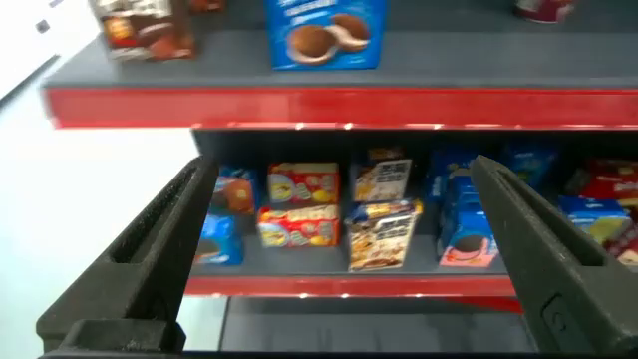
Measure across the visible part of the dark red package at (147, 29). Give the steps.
Actual size ~ 8.1 cm
Edges: (104, 29), (190, 29)
Size in pixels = 190 - 104 = 86 px
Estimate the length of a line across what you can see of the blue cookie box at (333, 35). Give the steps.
Actual size ~ 10.4 cm
Edges: (268, 35), (381, 35)
Size in pixels = 381 - 268 = 113 px
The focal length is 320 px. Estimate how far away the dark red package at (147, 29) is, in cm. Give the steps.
Depth = focal length * actual size / size in pixels = 320 * 8.1 / 86 = 30.1 cm
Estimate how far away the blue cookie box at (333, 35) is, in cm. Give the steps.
Depth = focal length * actual size / size in pixels = 320 * 10.4 / 113 = 29.5 cm
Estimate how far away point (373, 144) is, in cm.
67.7
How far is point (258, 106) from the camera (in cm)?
31.2
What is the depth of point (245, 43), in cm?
36.2
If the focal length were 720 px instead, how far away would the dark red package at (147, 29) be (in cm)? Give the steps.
Depth = focal length * actual size / size in pixels = 720 * 8.1 / 86 = 67.8 cm
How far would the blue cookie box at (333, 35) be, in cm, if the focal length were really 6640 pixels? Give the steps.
Depth = focal length * actual size / size in pixels = 6640 * 10.4 / 113 = 611.1 cm
